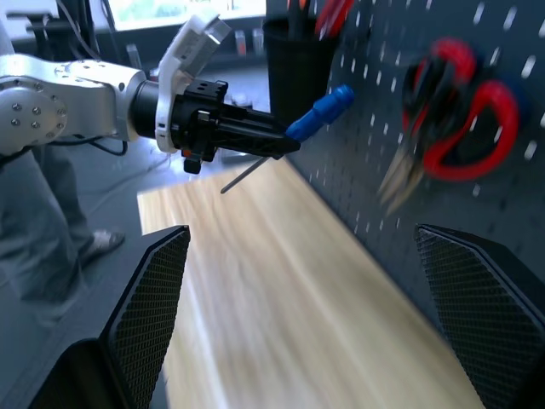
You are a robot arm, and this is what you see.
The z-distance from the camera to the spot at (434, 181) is 304 millimetres.
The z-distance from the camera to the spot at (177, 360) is 367 millimetres.
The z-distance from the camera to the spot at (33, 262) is 912 millimetres.
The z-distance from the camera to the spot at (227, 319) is 403 millimetres.
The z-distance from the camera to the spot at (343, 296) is 417 millimetres.
